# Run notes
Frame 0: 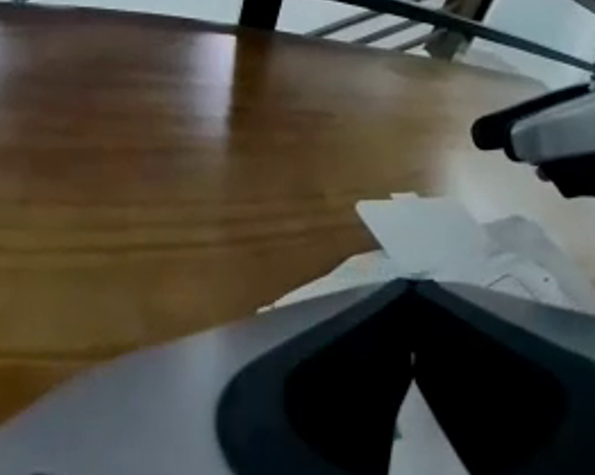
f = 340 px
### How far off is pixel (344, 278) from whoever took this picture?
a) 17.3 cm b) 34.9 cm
a

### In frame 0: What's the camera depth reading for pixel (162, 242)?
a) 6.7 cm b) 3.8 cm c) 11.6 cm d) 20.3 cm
d

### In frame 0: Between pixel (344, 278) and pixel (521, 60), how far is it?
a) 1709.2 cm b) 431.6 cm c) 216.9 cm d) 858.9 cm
b

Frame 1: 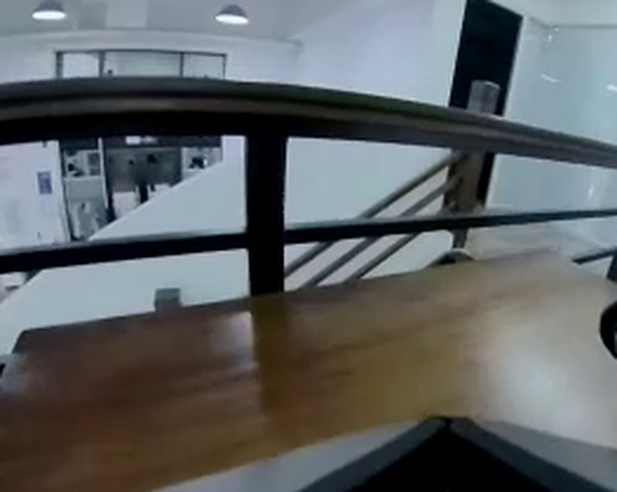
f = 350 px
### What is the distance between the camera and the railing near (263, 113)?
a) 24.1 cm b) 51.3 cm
b

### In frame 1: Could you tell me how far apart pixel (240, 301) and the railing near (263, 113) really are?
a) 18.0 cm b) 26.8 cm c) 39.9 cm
b

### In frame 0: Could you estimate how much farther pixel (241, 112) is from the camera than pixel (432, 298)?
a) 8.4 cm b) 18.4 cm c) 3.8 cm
b

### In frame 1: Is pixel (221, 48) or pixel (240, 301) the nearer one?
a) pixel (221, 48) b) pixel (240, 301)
b

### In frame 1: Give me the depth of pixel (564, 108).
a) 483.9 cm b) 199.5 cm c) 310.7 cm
c

